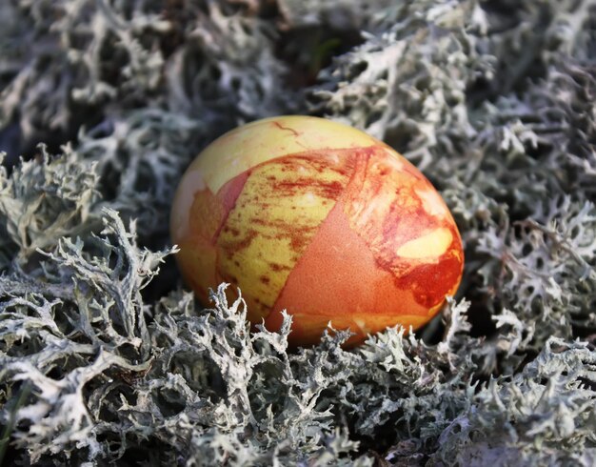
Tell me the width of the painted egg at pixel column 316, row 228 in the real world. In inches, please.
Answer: 1.6
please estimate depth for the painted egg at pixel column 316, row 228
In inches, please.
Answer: 7.5
